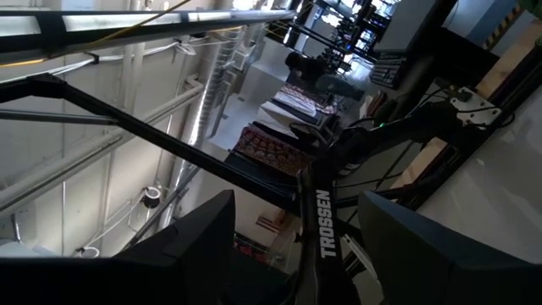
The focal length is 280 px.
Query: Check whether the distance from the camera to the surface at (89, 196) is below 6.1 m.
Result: Yes.
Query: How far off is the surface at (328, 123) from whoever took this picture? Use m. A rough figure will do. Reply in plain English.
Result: From where the picture was taken, the surface at (328, 123) is about 5.4 m away.
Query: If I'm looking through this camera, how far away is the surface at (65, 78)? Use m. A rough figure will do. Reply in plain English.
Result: The surface at (65, 78) appears at a camera distance of 2.4 m.
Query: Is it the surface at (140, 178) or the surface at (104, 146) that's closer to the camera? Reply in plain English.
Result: Comparing the surface at (140, 178) with the surface at (104, 146), the nearer to the camera is the surface at (104, 146).
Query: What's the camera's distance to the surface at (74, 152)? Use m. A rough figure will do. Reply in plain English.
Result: The surface at (74, 152) is at a depth of 2.7 m.
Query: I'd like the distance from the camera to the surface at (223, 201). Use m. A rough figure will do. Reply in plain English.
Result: The distance between the lens and the surface at (223, 201) is 0.1 m.
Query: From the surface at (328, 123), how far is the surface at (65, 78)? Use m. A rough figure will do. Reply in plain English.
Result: As the crow flies, the surface at (328, 123) to the surface at (65, 78) is 4.2 m.
